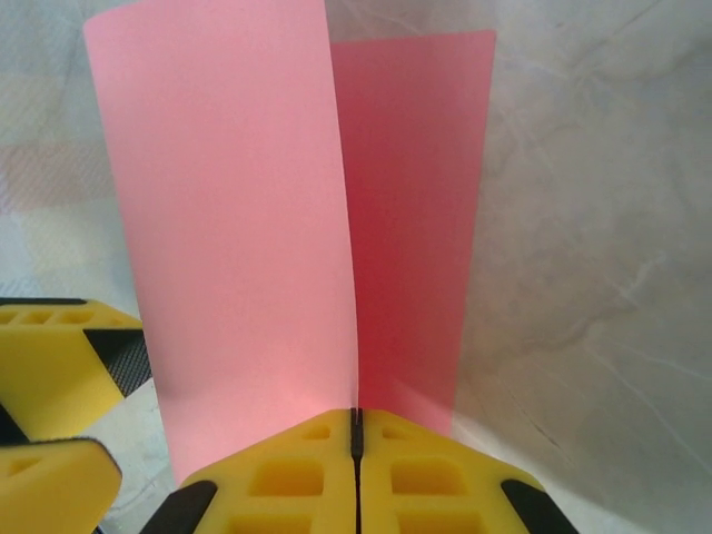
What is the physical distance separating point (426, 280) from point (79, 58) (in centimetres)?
16.7

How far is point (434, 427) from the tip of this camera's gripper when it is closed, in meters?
0.021

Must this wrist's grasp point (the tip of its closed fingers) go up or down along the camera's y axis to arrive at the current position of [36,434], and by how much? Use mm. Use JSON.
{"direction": "down", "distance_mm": 22}

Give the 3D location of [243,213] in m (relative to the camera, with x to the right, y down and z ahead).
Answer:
(-0.027, -0.014, 0.108)

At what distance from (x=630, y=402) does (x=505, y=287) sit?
0.090 ft

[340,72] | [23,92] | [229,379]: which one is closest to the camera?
[340,72]

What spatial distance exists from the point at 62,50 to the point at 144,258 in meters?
0.114

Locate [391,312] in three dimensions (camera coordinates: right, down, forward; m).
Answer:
(0.009, 0.010, 0.100)

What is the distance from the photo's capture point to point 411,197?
8.8 centimetres

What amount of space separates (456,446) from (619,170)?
5.0cm

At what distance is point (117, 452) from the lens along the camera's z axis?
300 mm

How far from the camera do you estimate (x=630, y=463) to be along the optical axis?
0.075 meters

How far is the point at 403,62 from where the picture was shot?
82 millimetres

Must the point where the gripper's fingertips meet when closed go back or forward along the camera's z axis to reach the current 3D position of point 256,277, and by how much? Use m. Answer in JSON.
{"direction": "forward", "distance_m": 0.019}

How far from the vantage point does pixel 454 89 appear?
77mm

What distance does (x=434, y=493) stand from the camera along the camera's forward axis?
72mm

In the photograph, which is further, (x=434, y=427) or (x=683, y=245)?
(x=434, y=427)

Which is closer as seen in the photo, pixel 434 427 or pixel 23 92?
pixel 434 427

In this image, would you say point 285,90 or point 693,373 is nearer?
point 693,373

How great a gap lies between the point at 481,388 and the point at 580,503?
27 mm

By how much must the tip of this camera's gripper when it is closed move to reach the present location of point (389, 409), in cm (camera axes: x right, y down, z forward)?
(0.8, 0.0, 1.6)

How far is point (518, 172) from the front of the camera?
0.241 ft

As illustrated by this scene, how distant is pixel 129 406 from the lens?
0.252 meters

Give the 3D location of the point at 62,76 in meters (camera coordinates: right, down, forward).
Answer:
(-0.122, -0.082, 0.184)

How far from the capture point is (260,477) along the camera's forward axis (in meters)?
0.068

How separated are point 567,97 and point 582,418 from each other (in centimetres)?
5.5

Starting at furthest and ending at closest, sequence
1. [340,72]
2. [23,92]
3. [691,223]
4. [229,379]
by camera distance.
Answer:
1. [23,92]
2. [229,379]
3. [340,72]
4. [691,223]
